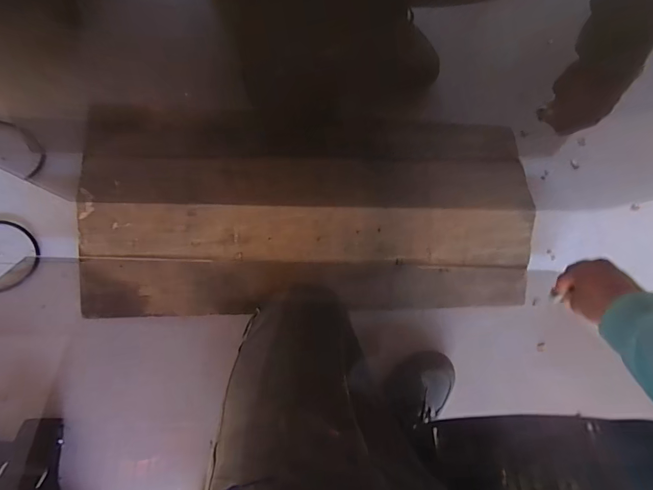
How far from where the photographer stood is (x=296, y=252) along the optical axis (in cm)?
59.7

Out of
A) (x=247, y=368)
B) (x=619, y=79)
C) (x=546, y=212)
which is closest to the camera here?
(x=247, y=368)

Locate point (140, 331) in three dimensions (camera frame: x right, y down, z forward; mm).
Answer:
(-325, 151, 645)

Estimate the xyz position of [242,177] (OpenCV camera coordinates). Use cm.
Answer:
(-13.0, -10.3, 57.5)

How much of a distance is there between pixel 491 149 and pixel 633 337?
37.7cm

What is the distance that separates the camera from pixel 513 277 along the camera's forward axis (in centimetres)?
69.2

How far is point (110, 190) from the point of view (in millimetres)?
532

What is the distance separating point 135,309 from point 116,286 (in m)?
0.045

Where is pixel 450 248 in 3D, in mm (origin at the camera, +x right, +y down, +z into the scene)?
(208, 7, 666)

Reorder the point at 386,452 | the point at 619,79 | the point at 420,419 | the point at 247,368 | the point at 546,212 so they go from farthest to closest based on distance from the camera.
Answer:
the point at 546,212 → the point at 420,419 → the point at 619,79 → the point at 247,368 → the point at 386,452

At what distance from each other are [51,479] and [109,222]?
38.5 cm

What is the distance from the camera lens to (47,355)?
524 millimetres

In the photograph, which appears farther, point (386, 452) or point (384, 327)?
point (384, 327)

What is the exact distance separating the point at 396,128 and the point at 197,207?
1.086ft

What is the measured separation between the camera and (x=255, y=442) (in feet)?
1.293

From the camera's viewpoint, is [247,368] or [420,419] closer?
[247,368]

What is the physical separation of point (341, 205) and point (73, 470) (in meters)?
0.594

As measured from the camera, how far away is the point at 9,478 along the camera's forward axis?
1.500 ft

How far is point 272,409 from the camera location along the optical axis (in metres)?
0.410

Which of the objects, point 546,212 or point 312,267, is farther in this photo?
point 546,212

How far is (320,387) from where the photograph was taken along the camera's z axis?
1.419 feet

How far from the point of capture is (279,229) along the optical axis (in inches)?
23.16

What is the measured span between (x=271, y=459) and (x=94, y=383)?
37.1 cm
